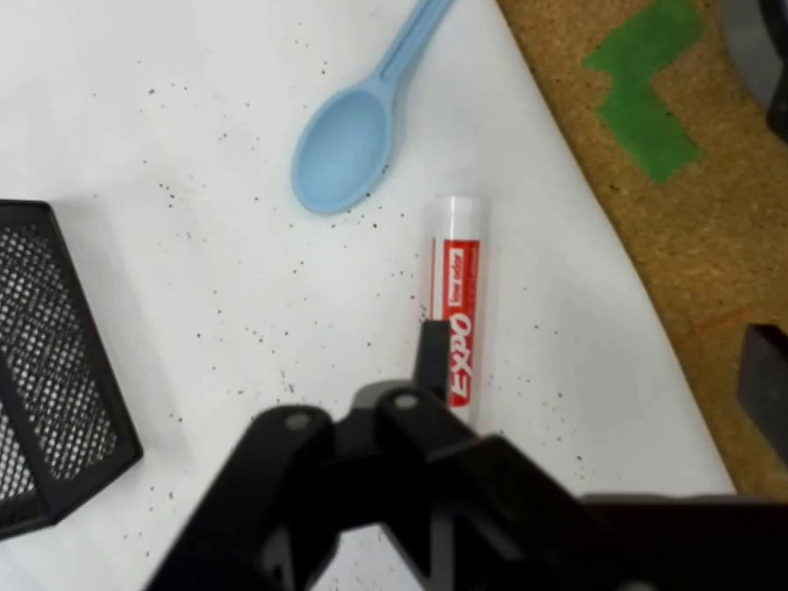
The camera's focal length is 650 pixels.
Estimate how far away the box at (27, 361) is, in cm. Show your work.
Physical size ≈ 11.7 cm
Edges: (27, 201), (27, 532)
Apparent size = 532 − 201 = 331 px
Distance from the camera = focal length × physical size ÷ apparent size = 650 × 11.7 ÷ 331 = 23.0 cm
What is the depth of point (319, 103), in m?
0.25
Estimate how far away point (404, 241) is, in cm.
25.6
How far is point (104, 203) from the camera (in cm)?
25.4
